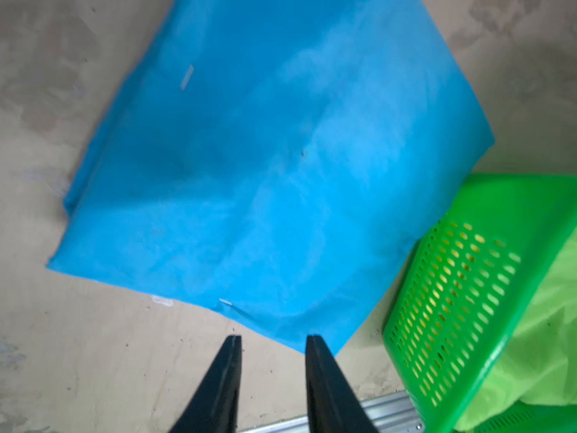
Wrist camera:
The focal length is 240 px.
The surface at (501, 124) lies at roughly 21.6 cm from the camera.
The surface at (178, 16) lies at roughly 11.8 cm from the camera.
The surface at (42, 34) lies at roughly 10.8 cm from the camera.
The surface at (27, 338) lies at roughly 15.8 cm from the camera.
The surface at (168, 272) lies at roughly 16.0 cm from the camera.
